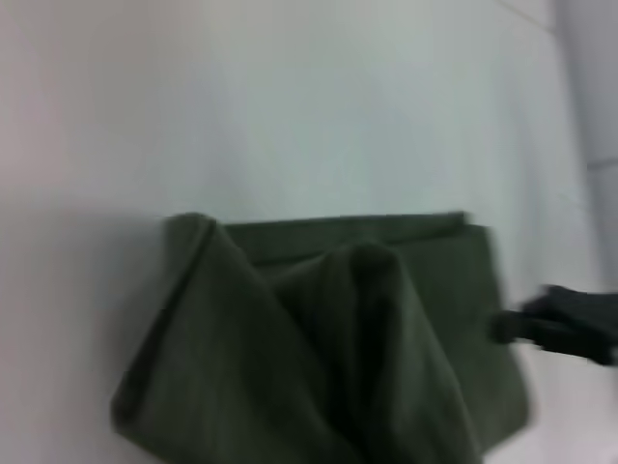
For this image, determine the depth of the spot at pixel [113, 130]. (Unit: cm)
29.2
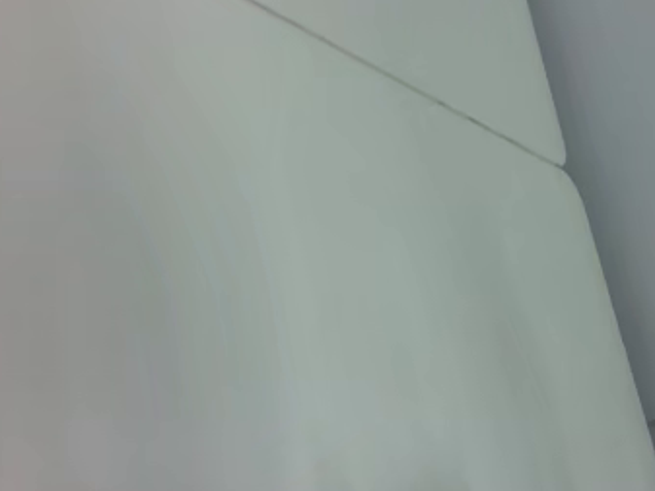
For this image, determine the depth of the spot at pixel [105, 204]. (Unit: cm)
41.2
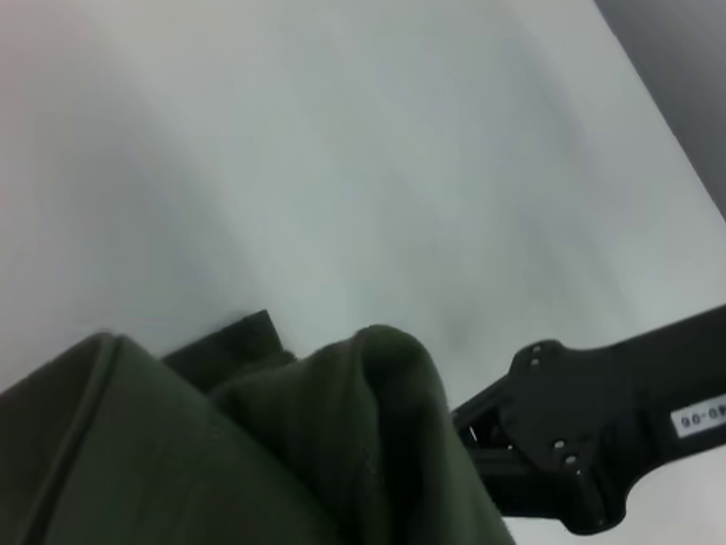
For this image, determine the depth of the spot at pixel [256, 196]. (Unit: cm)
38.1
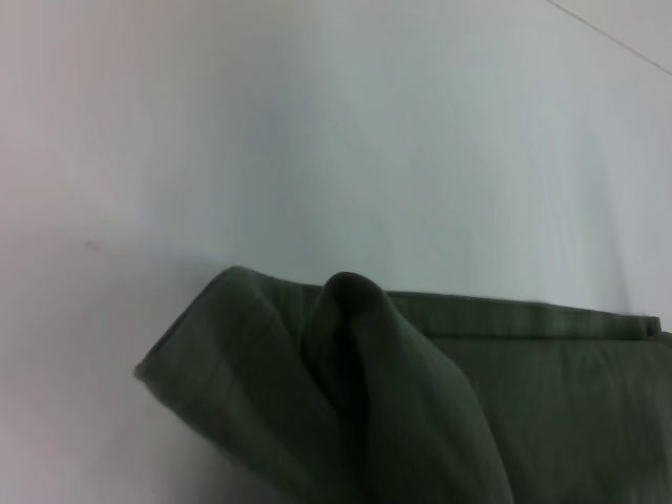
For this image, determine the depth of the spot at pixel [236, 297]. (Unit: cm)
25.5
